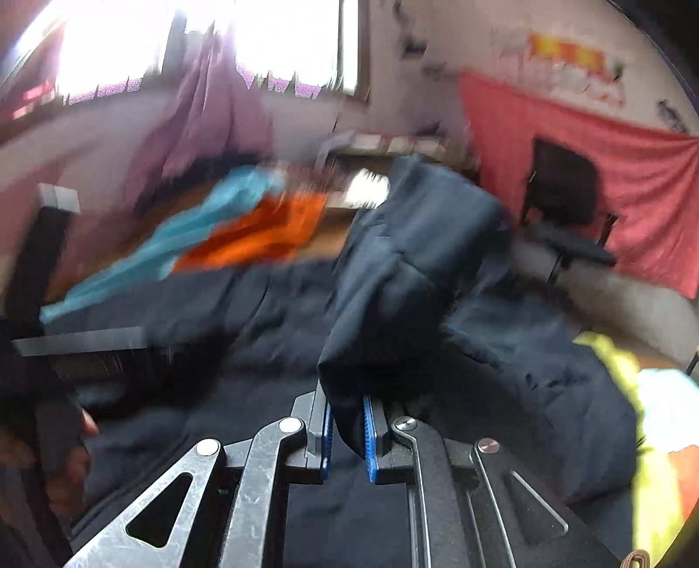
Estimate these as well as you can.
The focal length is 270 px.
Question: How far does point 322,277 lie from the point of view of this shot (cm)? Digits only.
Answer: 37.0

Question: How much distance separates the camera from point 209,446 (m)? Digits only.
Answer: 0.064

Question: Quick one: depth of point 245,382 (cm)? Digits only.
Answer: 26.3

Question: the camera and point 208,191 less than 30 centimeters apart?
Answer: nope

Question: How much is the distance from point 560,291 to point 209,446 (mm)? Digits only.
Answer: 1627

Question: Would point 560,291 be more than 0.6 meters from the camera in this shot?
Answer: yep

